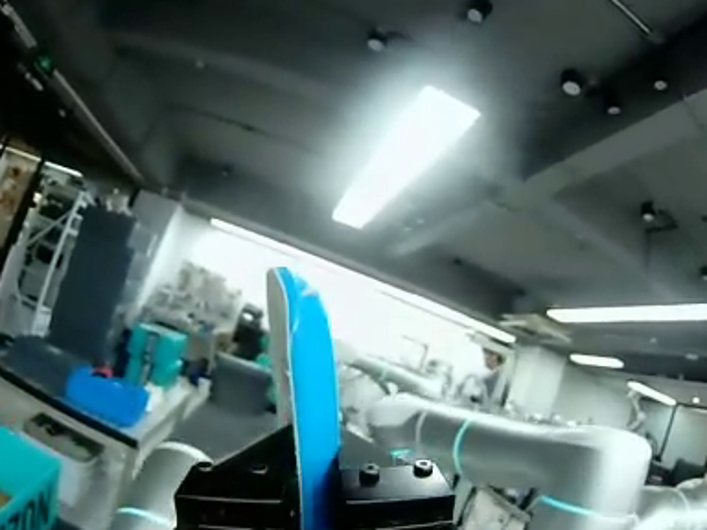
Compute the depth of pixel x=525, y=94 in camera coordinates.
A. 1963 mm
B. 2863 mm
A.
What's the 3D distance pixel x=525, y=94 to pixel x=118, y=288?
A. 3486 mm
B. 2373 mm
B.
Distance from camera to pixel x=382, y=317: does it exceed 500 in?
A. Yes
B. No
B.
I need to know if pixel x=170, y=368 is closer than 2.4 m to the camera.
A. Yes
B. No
A.
